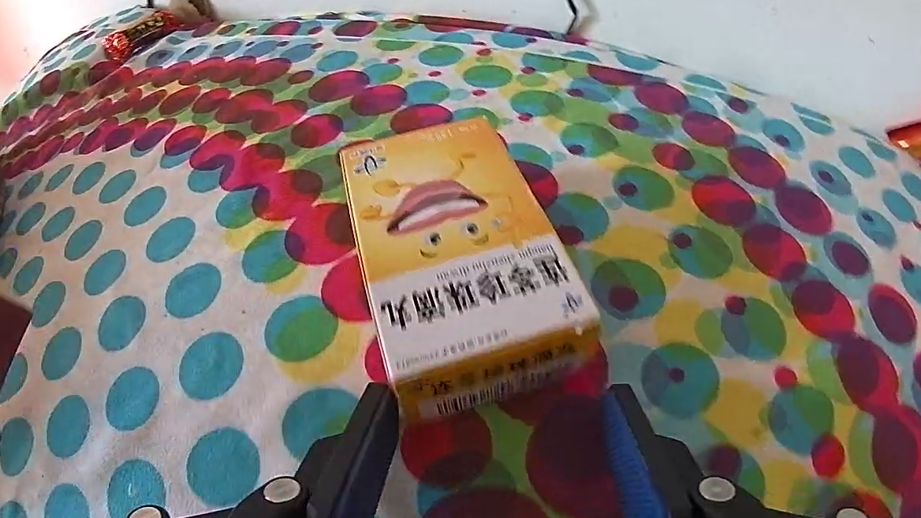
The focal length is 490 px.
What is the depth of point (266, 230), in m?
0.167
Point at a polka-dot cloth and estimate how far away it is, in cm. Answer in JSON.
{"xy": [815, 370], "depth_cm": 13.1}
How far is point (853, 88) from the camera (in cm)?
20.8
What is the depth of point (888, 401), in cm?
12.1
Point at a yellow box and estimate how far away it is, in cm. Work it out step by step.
Location: (461, 267)
Edge pixels: (365, 289), (559, 237)
Span in pixels = √((559 − 365)² + (289 − 237)²) = 201 px
Actual span ≈ 5.0 cm
Distance = focal length × actual span ÷ span in pixels = 490 × 5.0 ÷ 201 = 12.2 cm
